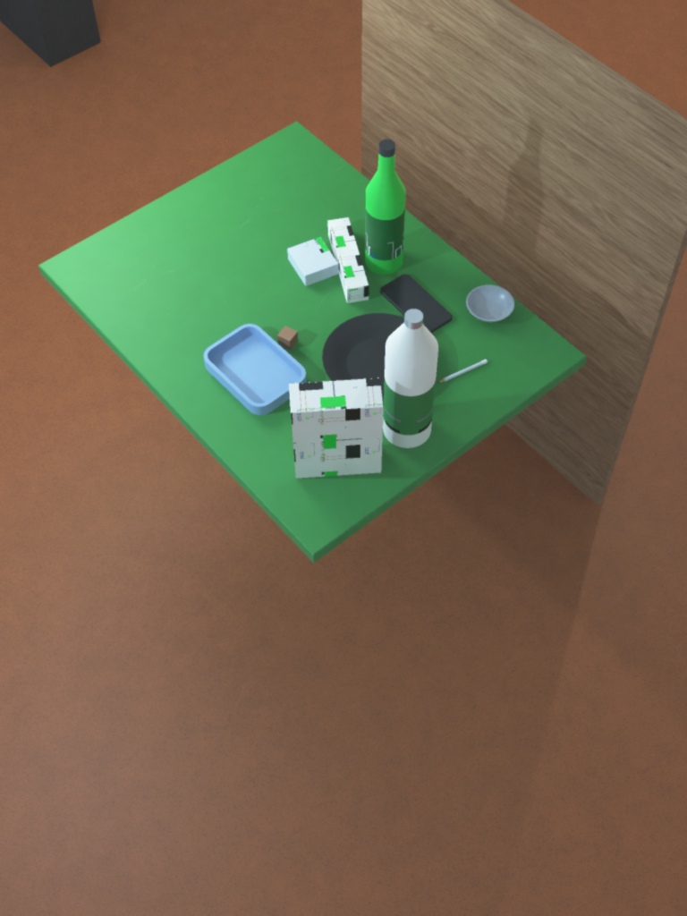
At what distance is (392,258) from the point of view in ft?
7.724

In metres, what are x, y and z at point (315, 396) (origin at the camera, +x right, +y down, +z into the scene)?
(-0.047, -0.101, 1.969)

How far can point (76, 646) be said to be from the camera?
8.984ft

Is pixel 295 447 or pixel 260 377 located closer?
pixel 295 447

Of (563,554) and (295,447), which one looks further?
(563,554)

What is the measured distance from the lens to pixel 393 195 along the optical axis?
7.297ft

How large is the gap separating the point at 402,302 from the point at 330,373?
9.15 inches

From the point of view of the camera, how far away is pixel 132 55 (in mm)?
3937

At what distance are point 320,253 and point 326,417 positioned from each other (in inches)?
21.00

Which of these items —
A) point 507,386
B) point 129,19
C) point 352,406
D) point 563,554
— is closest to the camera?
point 352,406

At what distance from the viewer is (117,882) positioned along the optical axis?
2.440 metres

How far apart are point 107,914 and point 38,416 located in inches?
50.76

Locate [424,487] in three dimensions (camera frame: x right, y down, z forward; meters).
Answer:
(0.202, 0.075, 2.973)

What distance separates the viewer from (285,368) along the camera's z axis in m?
2.251

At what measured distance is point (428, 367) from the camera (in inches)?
77.58

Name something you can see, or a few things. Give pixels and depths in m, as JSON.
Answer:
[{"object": "bottle", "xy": [410, 382], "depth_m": 1.989}, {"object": "bowl", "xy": [490, 303], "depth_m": 2.336}]

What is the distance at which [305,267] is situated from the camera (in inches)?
92.78

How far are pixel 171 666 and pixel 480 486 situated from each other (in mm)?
881
